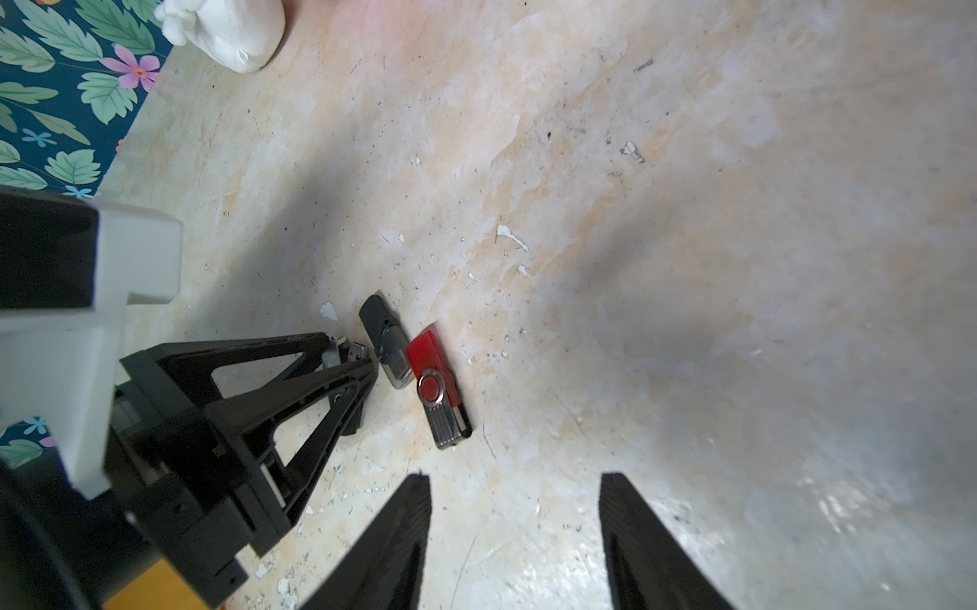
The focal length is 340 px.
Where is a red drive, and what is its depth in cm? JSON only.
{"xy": [439, 395], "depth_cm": 17.1}
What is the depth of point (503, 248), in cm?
17.1
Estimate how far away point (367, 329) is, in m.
0.20
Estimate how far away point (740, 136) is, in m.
0.13
